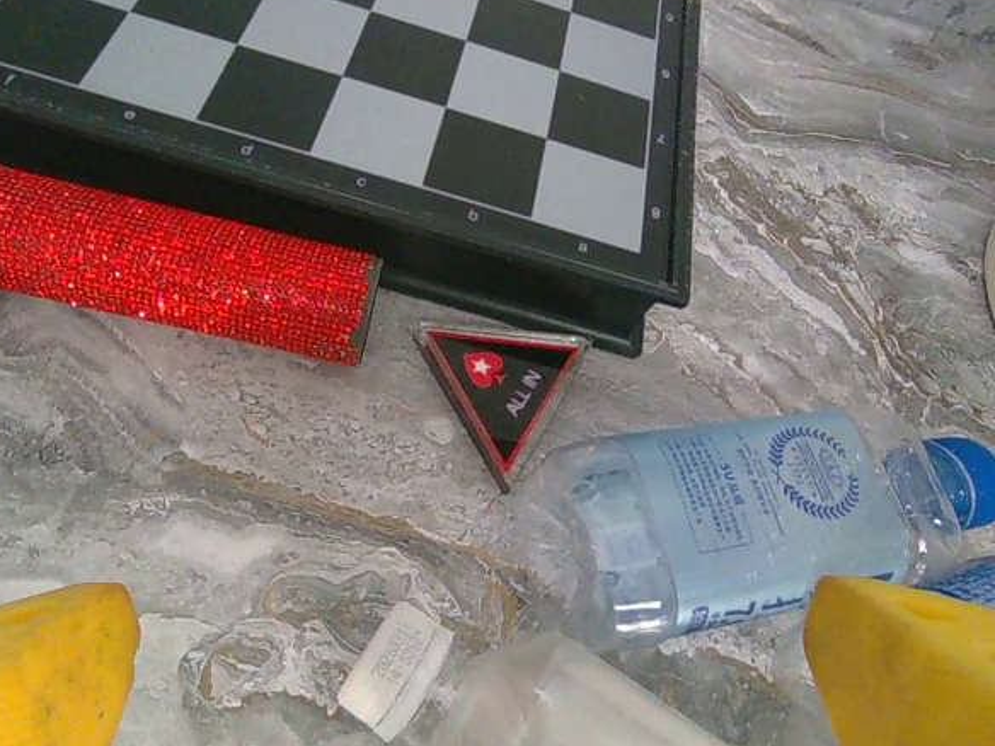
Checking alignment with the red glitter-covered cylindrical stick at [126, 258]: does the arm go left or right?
Left.
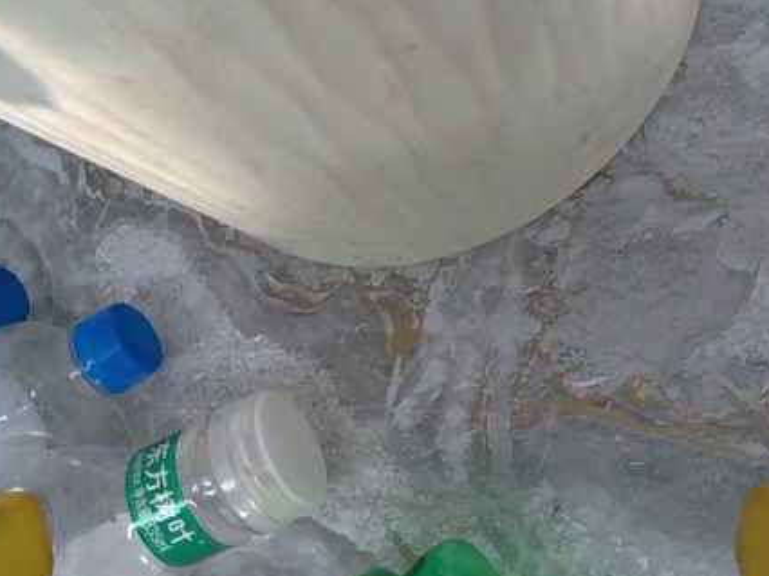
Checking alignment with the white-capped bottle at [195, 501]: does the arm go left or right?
Left.
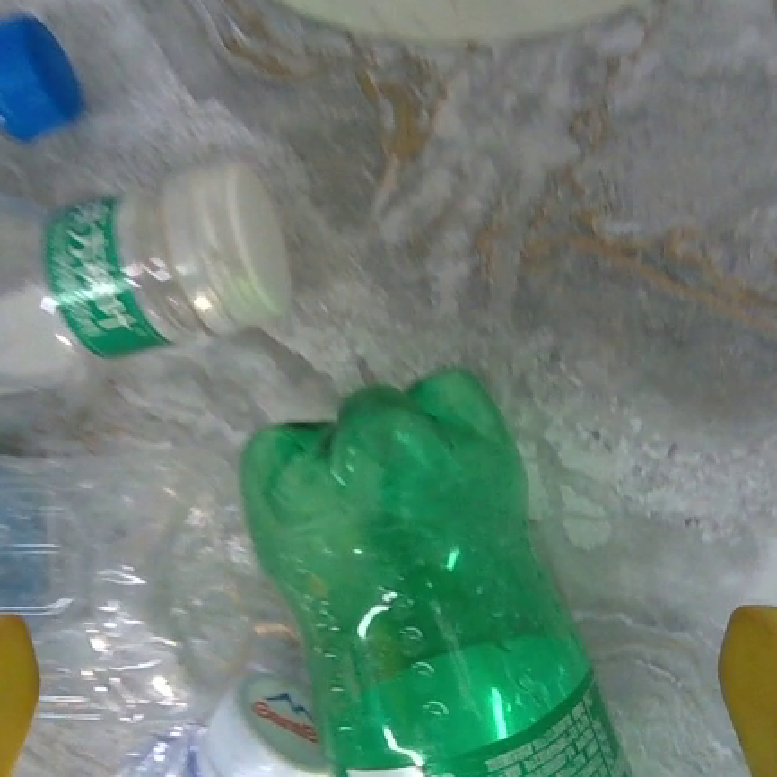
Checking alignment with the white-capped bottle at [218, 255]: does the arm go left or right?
Left.
